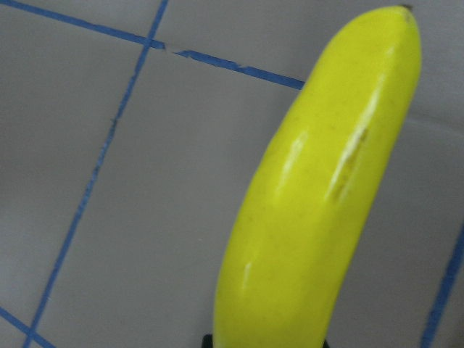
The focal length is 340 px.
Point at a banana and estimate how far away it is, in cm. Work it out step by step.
Location: (307, 204)
Edges: (261, 159), (373, 199)
Apparent span = sqrt((373 - 261)^2 + (199 - 159)^2) = 119 px
Actual span ≈ 4.2 cm
Depth = focal length * actual span / apparent span = 340 * 4.2 / 119 = 12.0 cm
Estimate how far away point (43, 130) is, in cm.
46.1
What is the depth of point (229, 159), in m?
0.378
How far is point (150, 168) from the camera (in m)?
0.405
